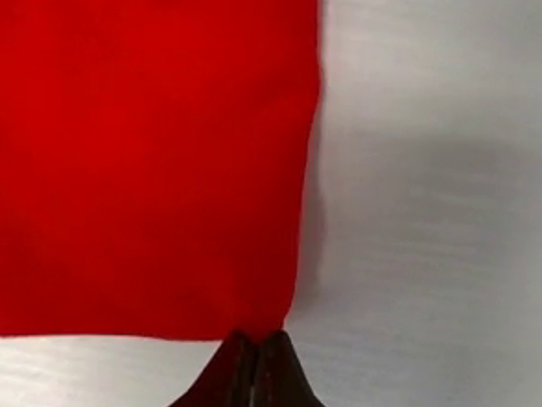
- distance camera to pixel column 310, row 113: 0.123 m.
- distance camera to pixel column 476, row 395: 0.149 m.
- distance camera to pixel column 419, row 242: 0.132 m.
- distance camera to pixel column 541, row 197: 0.121 m.
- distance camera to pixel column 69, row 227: 0.148 m.
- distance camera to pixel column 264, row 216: 0.135 m.
